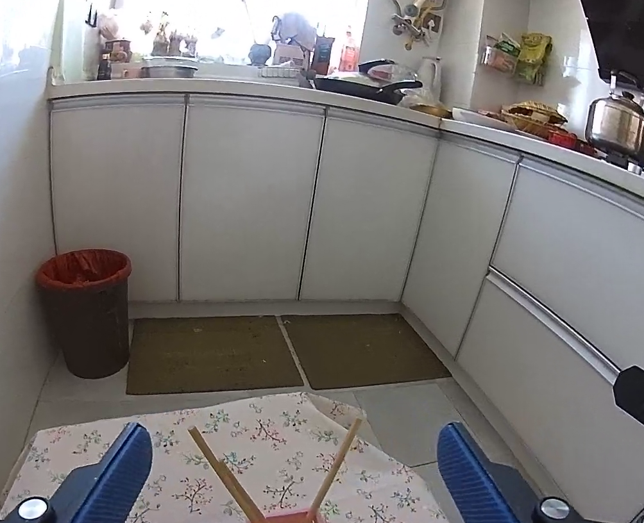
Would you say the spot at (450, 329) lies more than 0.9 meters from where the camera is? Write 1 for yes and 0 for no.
1

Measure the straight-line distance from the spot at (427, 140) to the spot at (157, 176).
0.86 meters

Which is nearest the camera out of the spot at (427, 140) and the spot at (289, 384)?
the spot at (289, 384)

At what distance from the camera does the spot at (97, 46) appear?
1.22 meters

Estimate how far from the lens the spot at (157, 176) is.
1.06 meters

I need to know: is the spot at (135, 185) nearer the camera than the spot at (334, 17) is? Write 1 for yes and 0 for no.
1

